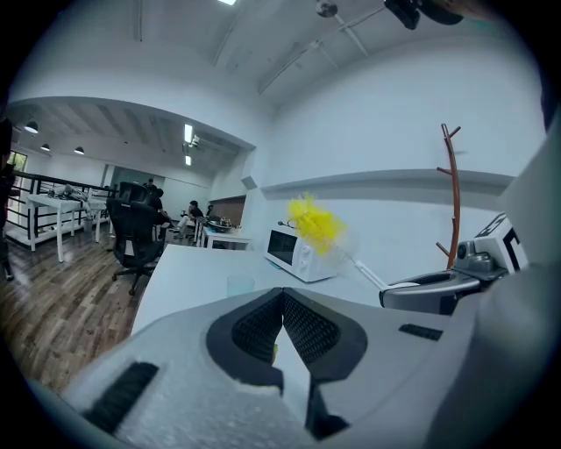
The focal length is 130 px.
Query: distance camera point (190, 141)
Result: 3.03 metres.
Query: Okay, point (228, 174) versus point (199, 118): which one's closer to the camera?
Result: Point (199, 118).
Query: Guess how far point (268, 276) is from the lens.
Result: 0.64 metres.
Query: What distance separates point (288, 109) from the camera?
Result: 1.75 metres.
